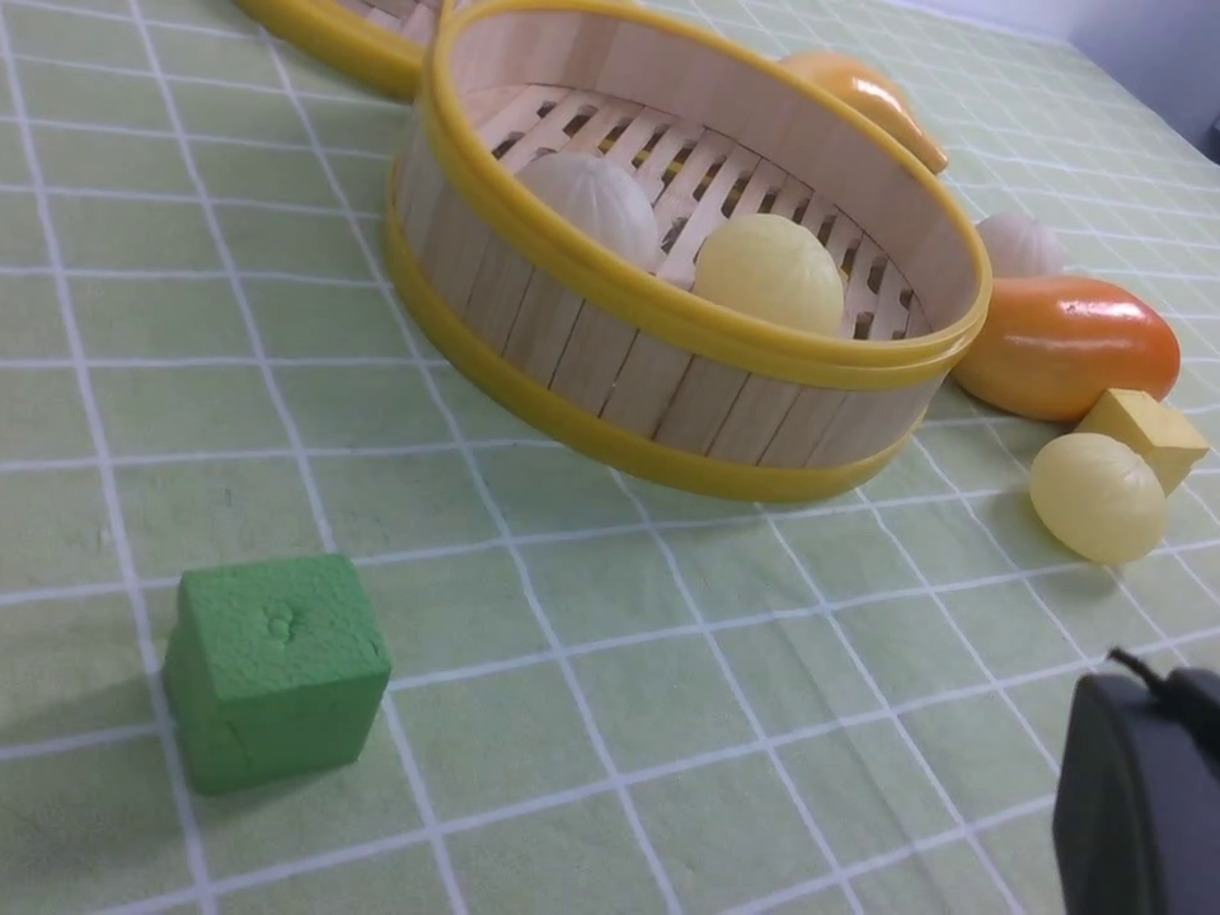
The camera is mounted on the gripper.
Width of the yellow bun @ (1092, 487) please. Answer in cm.
Answer:
5.3 cm
How broad is the green cube in cm?
Answer:
4.7 cm
I want to know how far the yellow bun @ (1092, 487) is from the camera. Answer in cm.
Answer:
41.9 cm
Depth-wise, which is further back, the basket @ (736, 408) or the green cube?
Answer:
the basket
